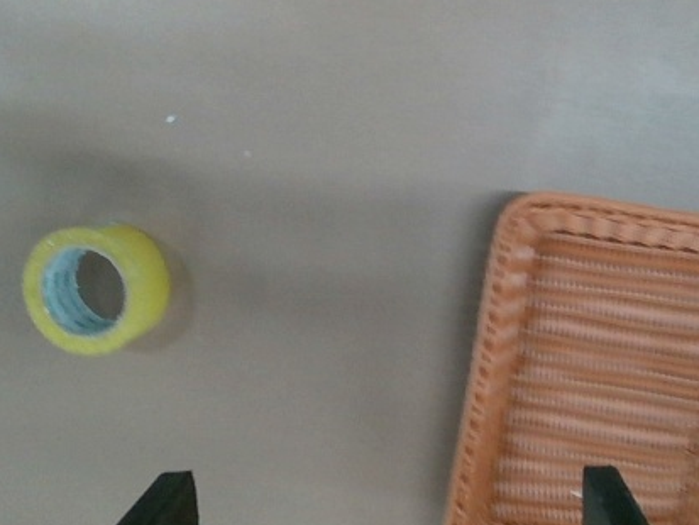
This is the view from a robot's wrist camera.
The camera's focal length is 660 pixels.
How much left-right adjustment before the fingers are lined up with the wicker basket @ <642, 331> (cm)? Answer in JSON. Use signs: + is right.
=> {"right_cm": 19.0}
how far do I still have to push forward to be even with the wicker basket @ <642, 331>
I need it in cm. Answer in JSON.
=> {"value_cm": 38.3}
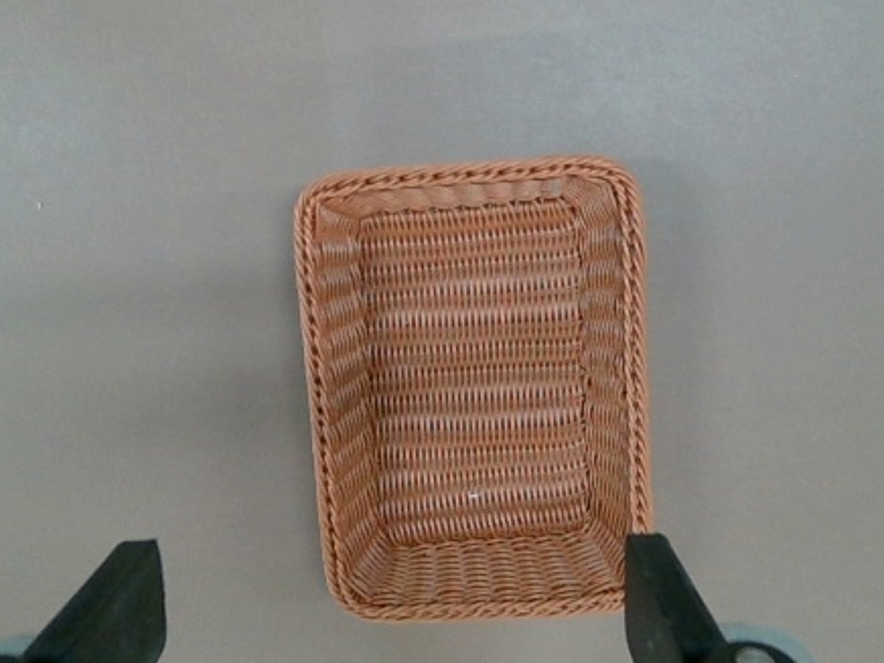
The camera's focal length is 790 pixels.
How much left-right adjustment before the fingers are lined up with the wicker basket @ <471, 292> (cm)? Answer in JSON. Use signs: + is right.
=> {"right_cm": 3.4}
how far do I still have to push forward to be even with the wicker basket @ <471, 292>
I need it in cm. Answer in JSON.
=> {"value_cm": 44.0}
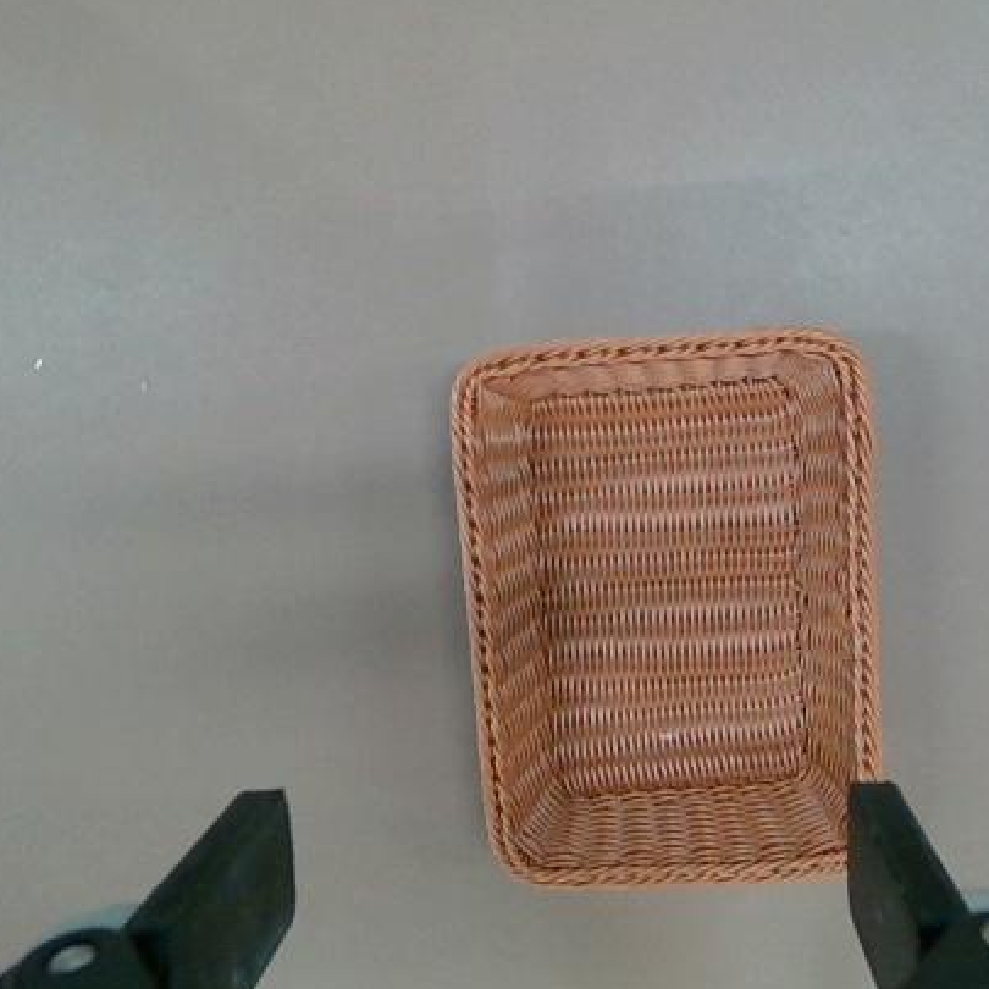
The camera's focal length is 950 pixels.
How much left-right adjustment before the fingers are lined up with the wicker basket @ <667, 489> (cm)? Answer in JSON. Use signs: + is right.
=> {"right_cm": 3.7}
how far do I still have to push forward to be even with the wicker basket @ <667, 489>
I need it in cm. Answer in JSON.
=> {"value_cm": 44.0}
